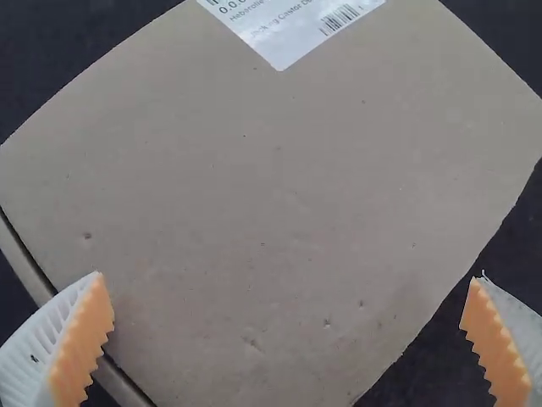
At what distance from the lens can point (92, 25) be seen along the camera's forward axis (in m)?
0.238

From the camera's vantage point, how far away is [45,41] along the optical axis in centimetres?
23.1

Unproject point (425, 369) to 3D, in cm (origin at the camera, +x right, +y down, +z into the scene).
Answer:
(6.5, 7.7, 20.8)

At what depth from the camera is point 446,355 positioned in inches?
8.33

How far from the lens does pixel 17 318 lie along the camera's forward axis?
0.186 metres

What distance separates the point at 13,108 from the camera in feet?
0.709

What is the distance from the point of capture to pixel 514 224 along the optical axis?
23.9 centimetres

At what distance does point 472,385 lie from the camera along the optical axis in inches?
8.21

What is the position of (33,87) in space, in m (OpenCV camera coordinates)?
(-0.150, -0.072, 0.221)

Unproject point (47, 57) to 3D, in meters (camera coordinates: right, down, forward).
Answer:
(-0.146, -0.093, 0.228)

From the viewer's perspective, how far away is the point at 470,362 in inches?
8.34

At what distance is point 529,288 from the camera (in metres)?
0.229
